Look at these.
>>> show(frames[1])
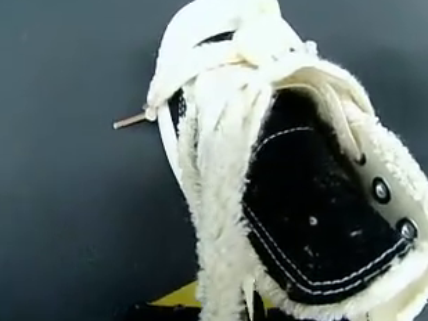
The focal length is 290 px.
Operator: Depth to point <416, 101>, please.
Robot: 0.199 meters
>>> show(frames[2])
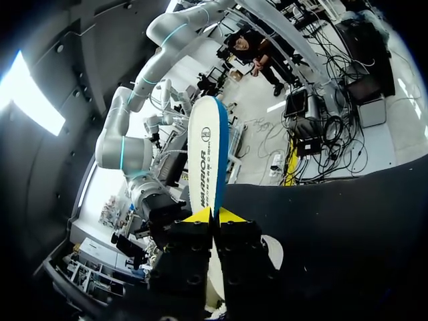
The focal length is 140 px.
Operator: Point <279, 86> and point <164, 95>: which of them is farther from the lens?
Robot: point <279, 86>
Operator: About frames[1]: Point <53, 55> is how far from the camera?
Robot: 0.183 meters
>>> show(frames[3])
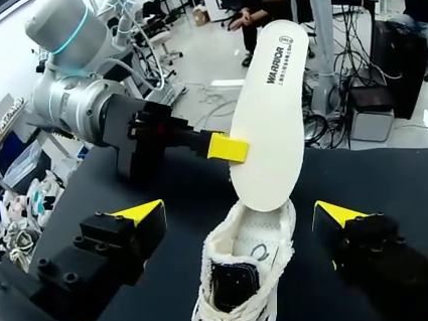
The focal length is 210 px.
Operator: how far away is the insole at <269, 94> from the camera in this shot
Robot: 0.214 meters
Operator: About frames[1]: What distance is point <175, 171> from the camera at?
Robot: 0.165 meters
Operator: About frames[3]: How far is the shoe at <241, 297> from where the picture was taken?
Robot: 0.172 meters
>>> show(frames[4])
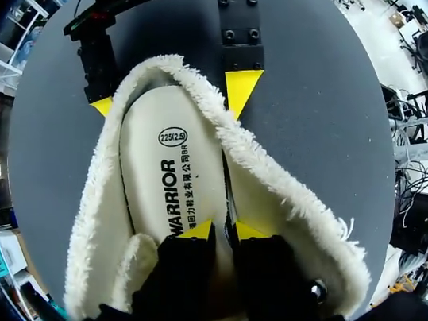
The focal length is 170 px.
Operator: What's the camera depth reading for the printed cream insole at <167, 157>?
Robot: 0.095 meters
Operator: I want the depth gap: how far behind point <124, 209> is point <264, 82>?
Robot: 0.036 meters
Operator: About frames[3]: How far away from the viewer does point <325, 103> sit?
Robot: 1.076 meters
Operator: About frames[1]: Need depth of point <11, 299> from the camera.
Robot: 0.138 meters
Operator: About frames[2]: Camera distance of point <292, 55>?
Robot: 1.234 meters
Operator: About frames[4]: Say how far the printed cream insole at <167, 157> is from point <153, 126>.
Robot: 0.021 meters
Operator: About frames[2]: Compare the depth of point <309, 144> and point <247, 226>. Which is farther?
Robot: point <309, 144>
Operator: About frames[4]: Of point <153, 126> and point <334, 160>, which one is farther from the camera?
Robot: point <334, 160>
